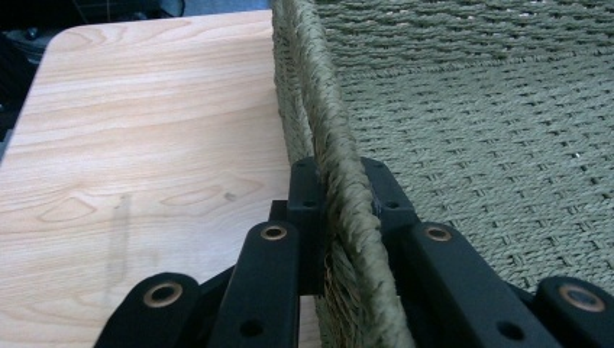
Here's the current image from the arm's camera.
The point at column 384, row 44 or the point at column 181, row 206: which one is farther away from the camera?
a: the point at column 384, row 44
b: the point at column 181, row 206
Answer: a
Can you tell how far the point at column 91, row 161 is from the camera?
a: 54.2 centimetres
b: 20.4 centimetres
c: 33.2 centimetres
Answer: b
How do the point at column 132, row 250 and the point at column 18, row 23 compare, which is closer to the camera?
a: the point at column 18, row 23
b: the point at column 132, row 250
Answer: b
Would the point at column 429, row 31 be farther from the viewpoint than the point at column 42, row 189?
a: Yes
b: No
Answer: a
